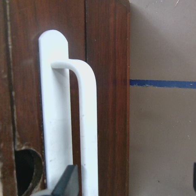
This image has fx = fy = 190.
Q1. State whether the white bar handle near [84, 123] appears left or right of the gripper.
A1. left

